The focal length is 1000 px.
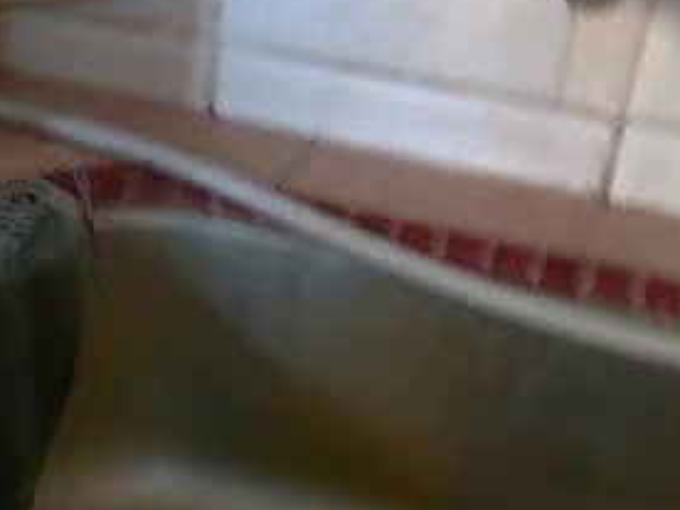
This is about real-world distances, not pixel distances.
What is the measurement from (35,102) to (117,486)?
0.185 metres

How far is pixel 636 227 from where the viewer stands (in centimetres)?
42.8

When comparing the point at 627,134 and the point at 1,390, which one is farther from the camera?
the point at 627,134

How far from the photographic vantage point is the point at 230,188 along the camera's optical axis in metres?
0.403

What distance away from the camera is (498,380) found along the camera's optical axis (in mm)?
387

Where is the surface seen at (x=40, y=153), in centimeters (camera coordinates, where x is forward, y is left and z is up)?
(41.8, 13.1, 4.4)

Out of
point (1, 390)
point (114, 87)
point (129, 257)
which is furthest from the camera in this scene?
point (114, 87)

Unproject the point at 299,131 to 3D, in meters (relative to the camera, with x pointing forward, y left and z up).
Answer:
(0.475, 0.021, 0.061)

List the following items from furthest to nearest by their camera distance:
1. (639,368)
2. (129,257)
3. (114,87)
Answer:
(114,87), (129,257), (639,368)

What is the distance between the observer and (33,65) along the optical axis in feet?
1.628

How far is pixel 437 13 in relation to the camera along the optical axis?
43.3cm

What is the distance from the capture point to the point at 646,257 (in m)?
0.405

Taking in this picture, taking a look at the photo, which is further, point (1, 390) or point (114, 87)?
point (114, 87)

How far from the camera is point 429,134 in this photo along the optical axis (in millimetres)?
459

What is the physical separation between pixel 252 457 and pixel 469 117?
0.182m

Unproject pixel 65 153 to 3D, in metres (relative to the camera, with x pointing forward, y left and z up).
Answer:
(0.422, 0.121, 0.045)

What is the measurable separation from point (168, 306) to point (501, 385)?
0.141 m

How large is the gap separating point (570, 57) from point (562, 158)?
4.7cm

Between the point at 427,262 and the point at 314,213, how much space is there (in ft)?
0.166

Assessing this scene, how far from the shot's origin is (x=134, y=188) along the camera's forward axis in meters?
0.410

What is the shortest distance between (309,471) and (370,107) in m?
0.169

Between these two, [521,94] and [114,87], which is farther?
[114,87]

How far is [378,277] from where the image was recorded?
38.4 centimetres
